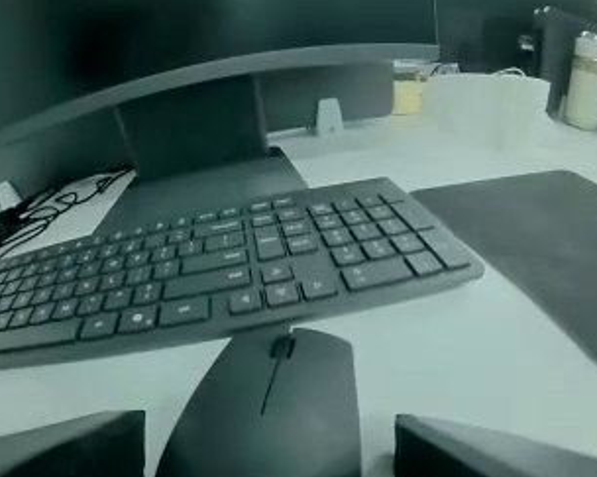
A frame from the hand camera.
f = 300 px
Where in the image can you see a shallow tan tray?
can't see any shallow tan tray
Give the pixel coordinates of a keyboard.
<205, 260>
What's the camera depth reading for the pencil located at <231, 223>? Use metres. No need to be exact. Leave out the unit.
no pencil in this image
Which one is less deep in the scene, pixel <189, 128> or the mouse located at <266, 417>?
mouse located at <266, 417>
